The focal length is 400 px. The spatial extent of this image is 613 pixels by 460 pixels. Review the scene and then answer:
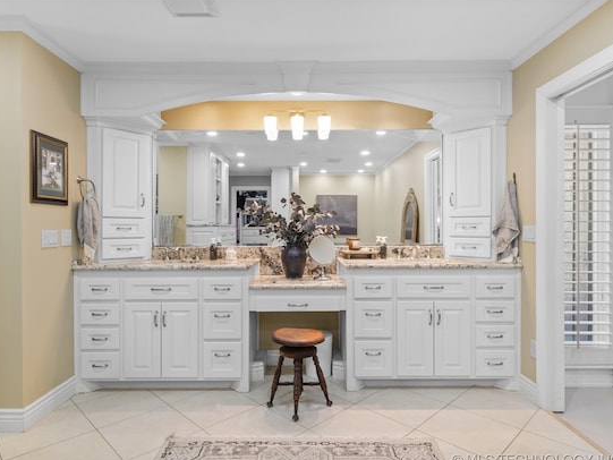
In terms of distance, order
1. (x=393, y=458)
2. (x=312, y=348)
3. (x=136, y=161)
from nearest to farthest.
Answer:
(x=393, y=458), (x=312, y=348), (x=136, y=161)

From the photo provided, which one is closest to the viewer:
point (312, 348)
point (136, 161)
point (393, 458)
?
point (393, 458)

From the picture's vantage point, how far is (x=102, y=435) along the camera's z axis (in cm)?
241

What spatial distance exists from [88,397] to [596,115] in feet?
14.6

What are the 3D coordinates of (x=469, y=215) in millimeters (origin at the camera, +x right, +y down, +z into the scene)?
(1361, -118, 3425)

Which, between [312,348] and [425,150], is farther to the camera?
[425,150]

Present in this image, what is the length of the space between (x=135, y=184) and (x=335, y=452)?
2.60 meters

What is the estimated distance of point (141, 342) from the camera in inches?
119

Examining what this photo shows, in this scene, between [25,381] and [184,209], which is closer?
[25,381]

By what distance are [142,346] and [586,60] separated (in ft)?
11.5

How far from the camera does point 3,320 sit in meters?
2.47

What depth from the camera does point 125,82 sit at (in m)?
3.19

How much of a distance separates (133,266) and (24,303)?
0.73 metres

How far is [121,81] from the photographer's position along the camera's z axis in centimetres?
319

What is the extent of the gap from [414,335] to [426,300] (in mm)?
282

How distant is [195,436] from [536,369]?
2356 millimetres

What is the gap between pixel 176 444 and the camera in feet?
7.52

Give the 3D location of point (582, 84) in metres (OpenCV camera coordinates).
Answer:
(1.72, -0.91, 2.58)

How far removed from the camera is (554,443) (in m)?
2.37

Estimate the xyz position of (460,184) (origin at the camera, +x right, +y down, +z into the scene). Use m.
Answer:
(1.31, -0.39, 3.50)

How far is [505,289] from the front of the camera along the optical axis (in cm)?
311

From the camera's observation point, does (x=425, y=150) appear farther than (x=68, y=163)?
Yes

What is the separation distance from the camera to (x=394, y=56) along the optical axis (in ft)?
10.2
